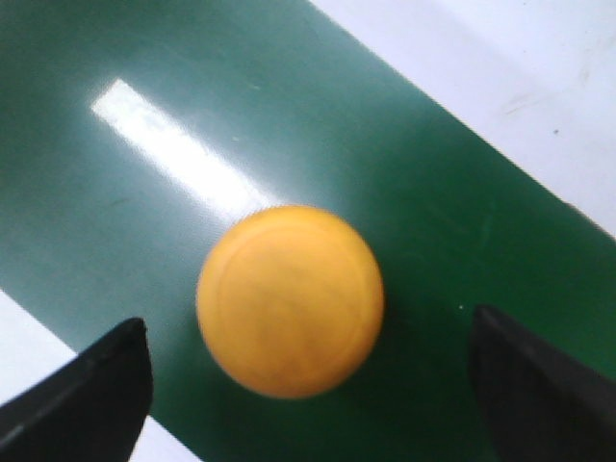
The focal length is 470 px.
Q1. Teleop check: in the wrist view, should I jog up or down to line up with the yellow button at 290,289, and how far?
A1. up by 0.017 meters

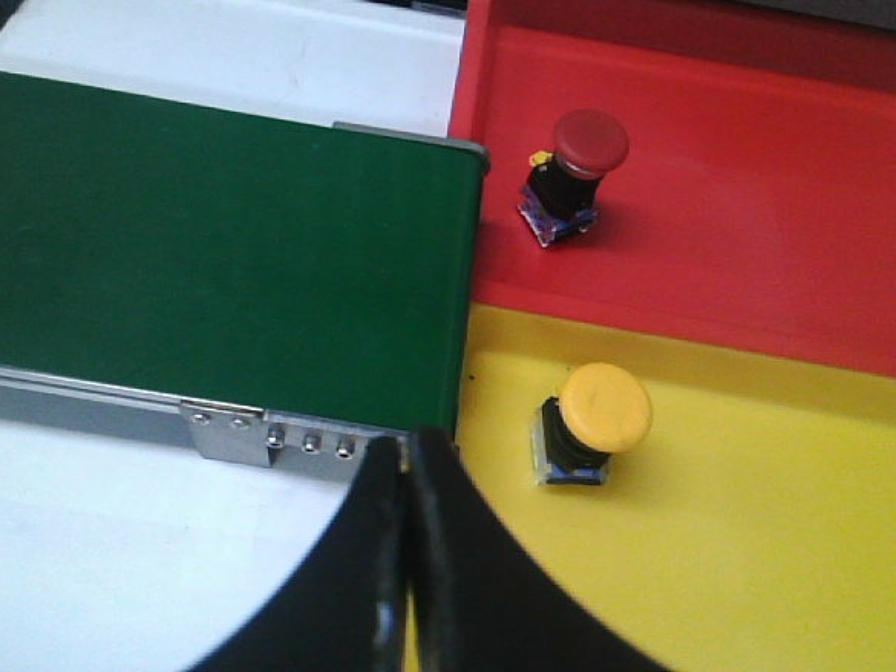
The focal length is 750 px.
Q2. Teleop check: in the wrist view, should I jog up or down to line up with the yellow tray at 734,548, and how far?
A2. down by 0.168 meters

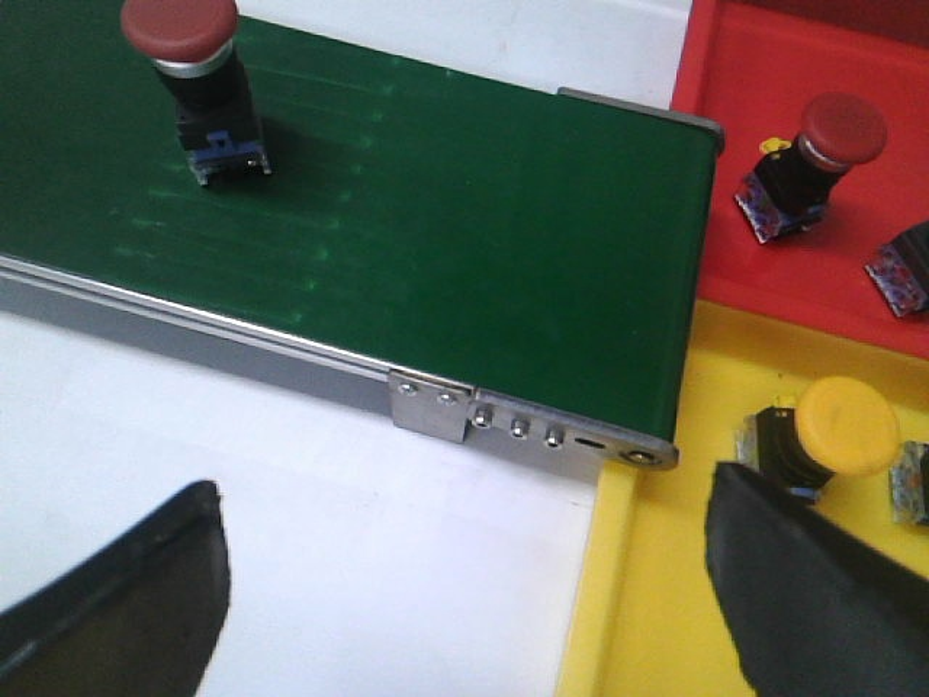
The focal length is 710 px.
Q3. Teleop check: in the wrist view, should I jog up or down to line up with the red tray at 759,57, and how far?
A3. up by 0.073 meters

